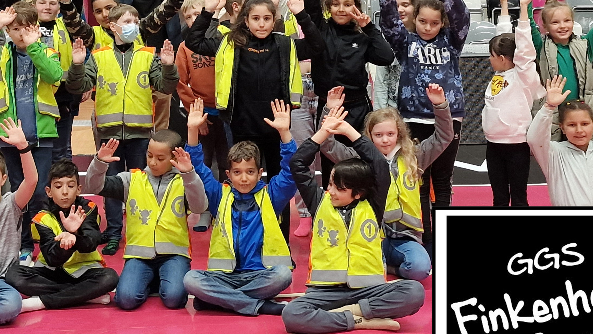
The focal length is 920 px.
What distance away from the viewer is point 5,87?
5.28 meters

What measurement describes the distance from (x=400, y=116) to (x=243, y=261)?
117cm

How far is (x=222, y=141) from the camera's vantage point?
5960 millimetres

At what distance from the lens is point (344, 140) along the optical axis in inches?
204

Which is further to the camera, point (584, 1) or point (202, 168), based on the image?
point (584, 1)

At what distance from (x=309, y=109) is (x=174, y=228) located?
1.60 m

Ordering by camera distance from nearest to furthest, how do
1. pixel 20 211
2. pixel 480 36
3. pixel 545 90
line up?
pixel 20 211, pixel 545 90, pixel 480 36

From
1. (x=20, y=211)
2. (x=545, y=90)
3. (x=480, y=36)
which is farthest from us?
(x=480, y=36)

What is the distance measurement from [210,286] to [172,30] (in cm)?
246

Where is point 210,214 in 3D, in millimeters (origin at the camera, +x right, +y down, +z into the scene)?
(-457, 250, 4901)

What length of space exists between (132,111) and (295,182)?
56.0 inches

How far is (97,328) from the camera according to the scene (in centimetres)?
430

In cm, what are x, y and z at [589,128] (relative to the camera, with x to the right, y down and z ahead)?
(146, -19, 466)

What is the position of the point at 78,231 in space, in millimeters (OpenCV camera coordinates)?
(-1080, 319, 4532)

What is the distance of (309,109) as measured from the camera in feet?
19.6

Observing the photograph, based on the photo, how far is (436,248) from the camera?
1756mm

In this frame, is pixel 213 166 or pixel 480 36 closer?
pixel 213 166

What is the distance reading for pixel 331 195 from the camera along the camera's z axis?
4313 mm

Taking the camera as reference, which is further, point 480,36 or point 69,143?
point 480,36

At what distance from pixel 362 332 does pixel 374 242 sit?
1.36 ft

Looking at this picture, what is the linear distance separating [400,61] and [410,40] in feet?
0.50

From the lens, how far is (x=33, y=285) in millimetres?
4614

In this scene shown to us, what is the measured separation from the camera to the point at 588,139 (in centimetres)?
470
